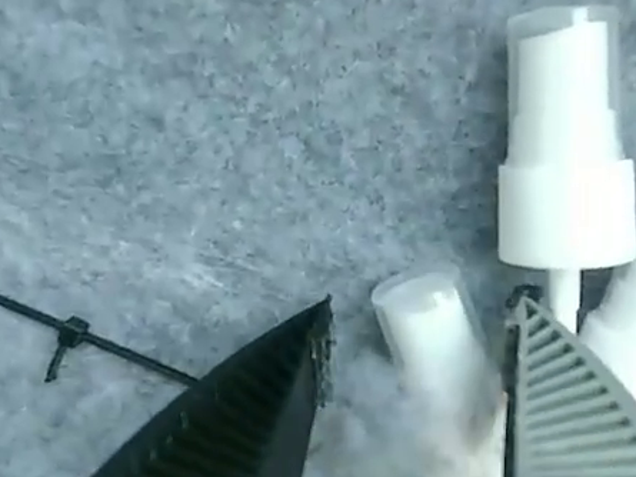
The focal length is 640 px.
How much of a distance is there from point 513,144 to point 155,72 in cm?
6.4

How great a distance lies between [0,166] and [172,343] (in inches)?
1.81

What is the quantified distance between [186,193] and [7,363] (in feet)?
0.170

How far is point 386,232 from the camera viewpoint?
4.78 inches

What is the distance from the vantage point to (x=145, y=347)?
131mm

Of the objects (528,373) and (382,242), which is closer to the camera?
(528,373)

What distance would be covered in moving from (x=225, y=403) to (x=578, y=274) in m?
0.062

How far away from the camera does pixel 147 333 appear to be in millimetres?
130

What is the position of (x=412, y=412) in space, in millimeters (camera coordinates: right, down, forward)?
(19, 34, 127)

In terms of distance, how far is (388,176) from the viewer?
118mm

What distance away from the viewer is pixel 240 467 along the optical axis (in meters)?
0.092

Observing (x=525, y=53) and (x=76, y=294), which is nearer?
(x=525, y=53)

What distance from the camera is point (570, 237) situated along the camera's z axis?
9.9 cm

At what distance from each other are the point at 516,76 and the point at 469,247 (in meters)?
0.033

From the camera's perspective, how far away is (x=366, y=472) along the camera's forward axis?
0.135 meters

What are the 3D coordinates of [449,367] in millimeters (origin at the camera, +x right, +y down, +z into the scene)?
(23, 22, 111)

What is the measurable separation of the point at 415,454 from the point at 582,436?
0.052 meters

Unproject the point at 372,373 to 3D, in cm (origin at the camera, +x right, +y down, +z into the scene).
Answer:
(1.1, 2.7, 12.9)

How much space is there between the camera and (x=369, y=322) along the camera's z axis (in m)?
0.126

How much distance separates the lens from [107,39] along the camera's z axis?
0.115 metres

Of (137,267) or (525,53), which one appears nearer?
(525,53)
